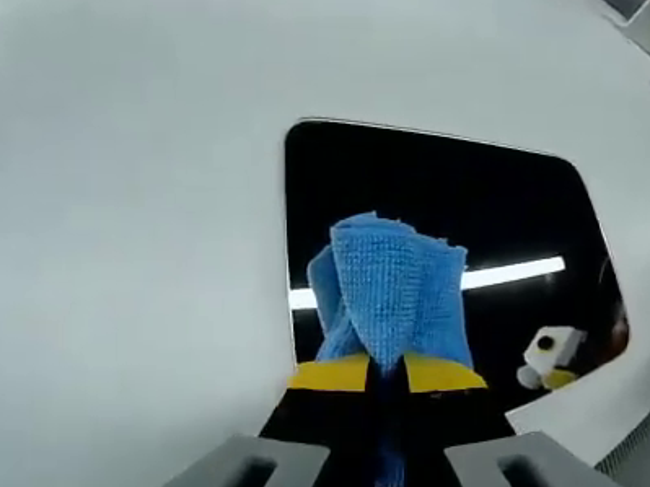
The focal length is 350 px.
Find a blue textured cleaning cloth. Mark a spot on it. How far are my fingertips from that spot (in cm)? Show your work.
Where the fingertips would meet: pixel (371, 347), depth ≈ 12.4 cm
Blue textured cleaning cloth: pixel (385, 280), depth ≈ 12.4 cm
Ahead = object depth - fingertip depth = 12.4 - 12.4 = 0.0 cm
Right of the fingertips ≈ 0.5 cm
Down from the fingertips ≈ -2.6 cm
Total distance = sqrt(ahead^2 + right^2 + down^2) = sqrt(0.0^2 + 0.5^2 + (-2.6)^2) = 2.6 cm
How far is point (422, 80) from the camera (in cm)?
24.1
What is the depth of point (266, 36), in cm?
21.0
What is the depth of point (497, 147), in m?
0.233
